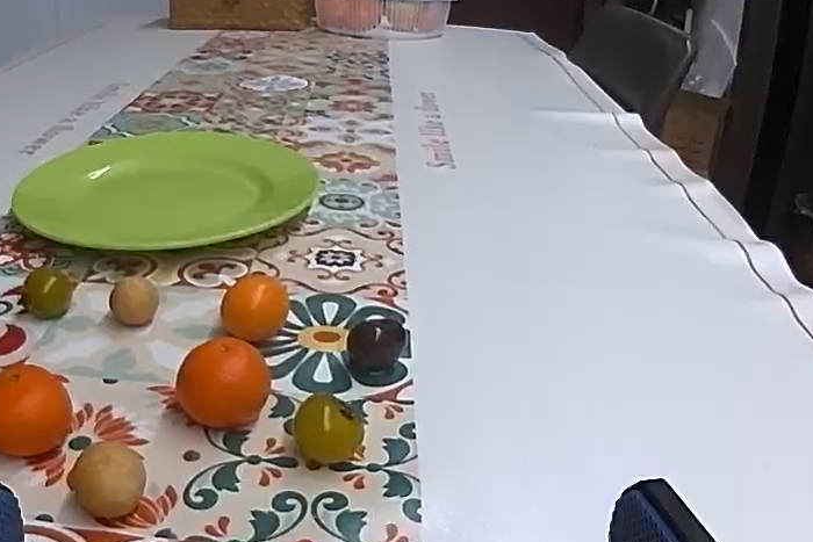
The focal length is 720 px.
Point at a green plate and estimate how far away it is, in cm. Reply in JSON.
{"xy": [165, 189], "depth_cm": 53.2}
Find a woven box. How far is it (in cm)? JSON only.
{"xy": [240, 1], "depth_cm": 122.5}
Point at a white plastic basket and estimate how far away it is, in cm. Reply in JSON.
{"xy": [383, 7], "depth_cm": 119.5}
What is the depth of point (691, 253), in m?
0.473
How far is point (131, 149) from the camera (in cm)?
57.8
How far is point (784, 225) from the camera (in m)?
1.969
